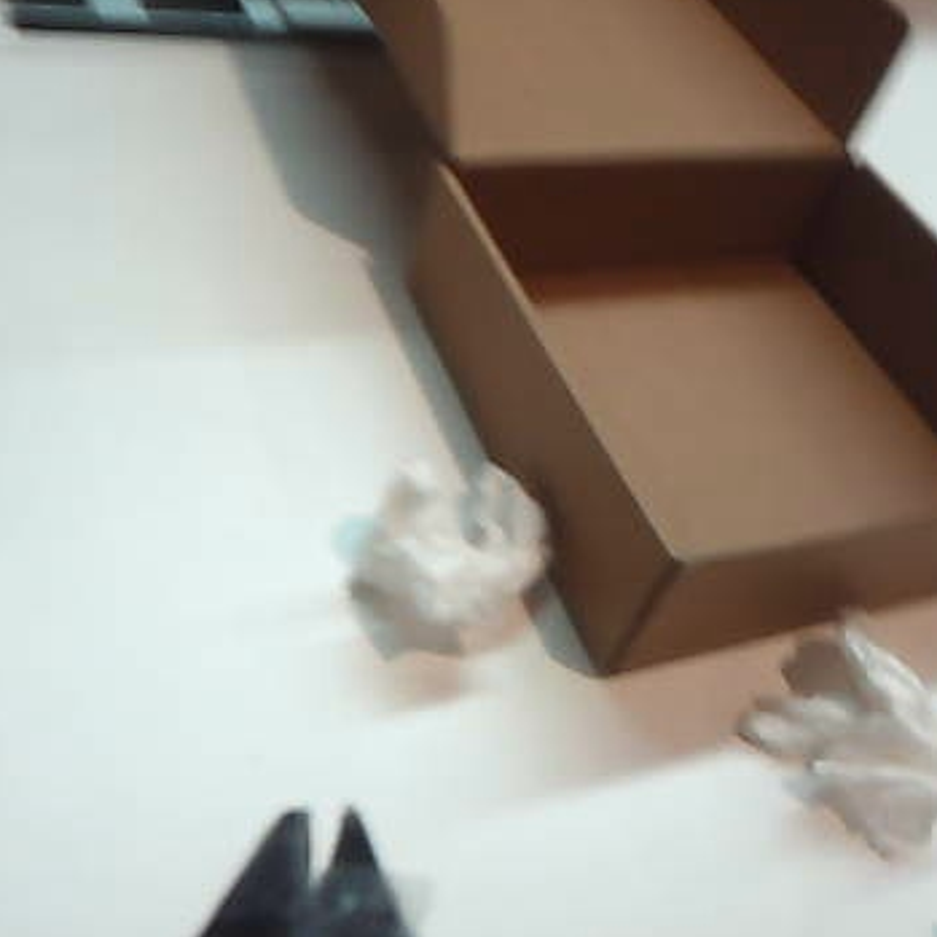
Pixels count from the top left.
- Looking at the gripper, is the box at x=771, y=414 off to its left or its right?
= right
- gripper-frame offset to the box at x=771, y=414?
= right: 5.4 inches, down: 6.7 inches, forward: 13.9 inches
